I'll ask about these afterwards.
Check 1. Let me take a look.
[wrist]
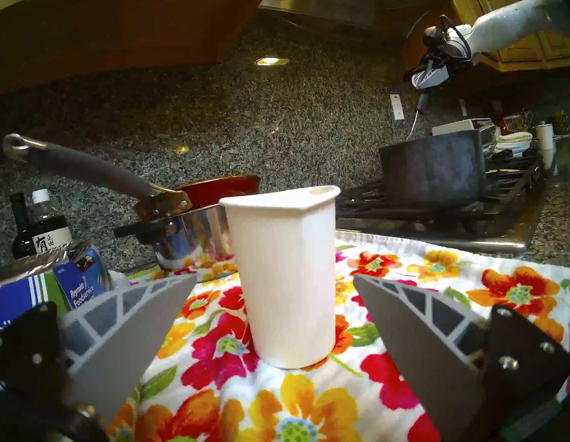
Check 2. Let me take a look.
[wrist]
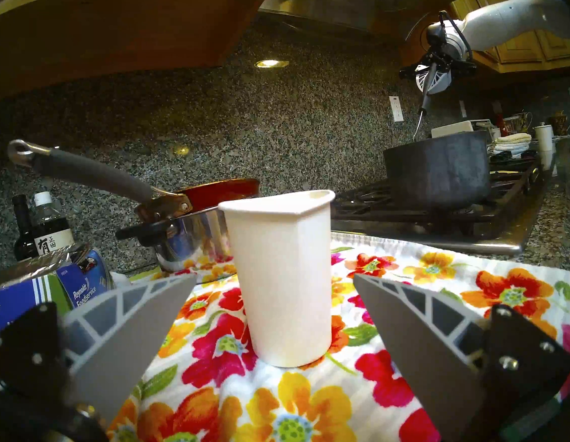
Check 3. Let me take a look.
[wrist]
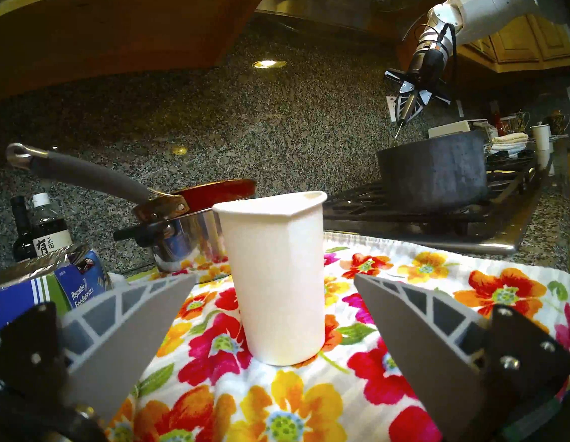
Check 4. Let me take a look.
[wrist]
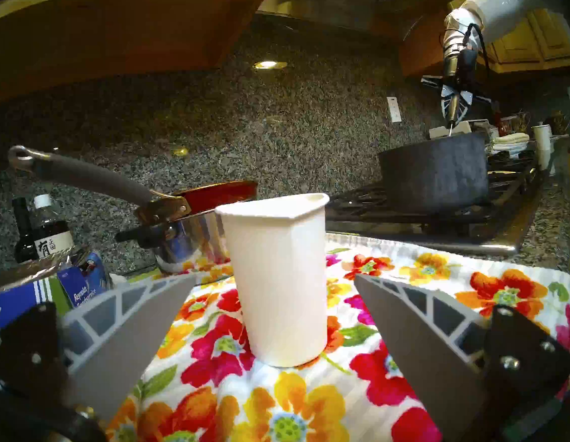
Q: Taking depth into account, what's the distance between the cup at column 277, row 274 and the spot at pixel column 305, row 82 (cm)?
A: Straight line: 79.2 cm.
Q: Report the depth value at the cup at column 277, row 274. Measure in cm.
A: The depth is 13.9 cm.
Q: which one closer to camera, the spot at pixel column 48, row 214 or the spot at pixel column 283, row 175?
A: The spot at pixel column 48, row 214, by the look of it.
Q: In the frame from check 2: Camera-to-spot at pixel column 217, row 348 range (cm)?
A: The camera is 18.4 cm from the spot at pixel column 217, row 348.
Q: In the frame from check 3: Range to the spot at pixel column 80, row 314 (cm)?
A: Approximately 6.4 cm.
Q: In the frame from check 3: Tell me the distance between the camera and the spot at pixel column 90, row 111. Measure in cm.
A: Looks like 45.6 cm.
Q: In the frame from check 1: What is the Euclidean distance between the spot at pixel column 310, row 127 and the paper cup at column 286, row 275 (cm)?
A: That's roughly 71.4 cm.
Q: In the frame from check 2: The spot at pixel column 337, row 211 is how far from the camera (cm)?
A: 53.3 cm or so.
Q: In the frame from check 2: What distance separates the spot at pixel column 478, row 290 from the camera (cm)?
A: It's about 18.1 cm away.
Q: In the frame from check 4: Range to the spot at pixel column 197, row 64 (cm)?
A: Estimated at 56.0 cm.
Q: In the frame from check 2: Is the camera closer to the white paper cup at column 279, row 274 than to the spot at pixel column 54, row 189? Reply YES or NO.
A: YES
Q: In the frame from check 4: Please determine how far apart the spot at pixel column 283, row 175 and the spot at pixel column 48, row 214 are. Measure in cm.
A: I get 57.4 cm.
